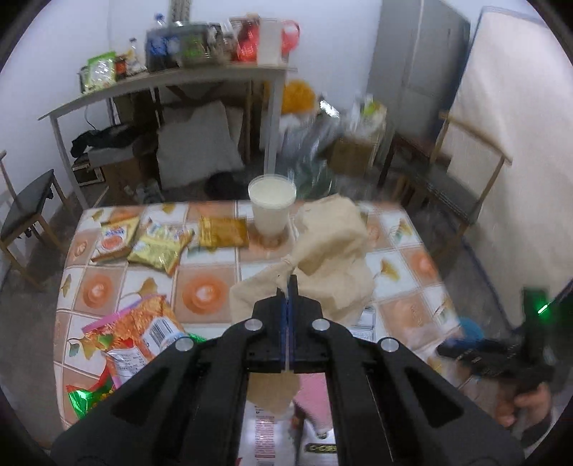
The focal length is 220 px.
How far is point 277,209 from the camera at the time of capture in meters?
0.33

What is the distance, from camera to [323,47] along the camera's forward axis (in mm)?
1453

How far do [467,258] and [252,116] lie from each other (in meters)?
1.76

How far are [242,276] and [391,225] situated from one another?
329 millimetres

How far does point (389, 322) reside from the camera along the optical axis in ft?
0.93

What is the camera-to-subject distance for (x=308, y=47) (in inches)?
57.26

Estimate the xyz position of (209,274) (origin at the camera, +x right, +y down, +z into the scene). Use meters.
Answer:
(-0.119, 0.069, 0.315)

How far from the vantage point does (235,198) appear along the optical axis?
1.21 m

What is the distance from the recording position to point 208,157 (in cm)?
124.0

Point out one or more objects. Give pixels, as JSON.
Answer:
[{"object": "crumpled brown paper", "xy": [333, 251]}]

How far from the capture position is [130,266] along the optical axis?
0.30m

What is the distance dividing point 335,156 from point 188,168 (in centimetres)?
94.4

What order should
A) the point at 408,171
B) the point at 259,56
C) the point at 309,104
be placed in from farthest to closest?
1. the point at 309,104
2. the point at 408,171
3. the point at 259,56

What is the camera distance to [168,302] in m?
0.27

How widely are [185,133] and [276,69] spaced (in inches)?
28.96

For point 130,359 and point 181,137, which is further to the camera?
point 181,137

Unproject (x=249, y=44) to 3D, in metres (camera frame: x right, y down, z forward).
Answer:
(-0.161, -0.769, 0.669)

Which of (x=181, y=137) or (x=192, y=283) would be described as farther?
(x=181, y=137)
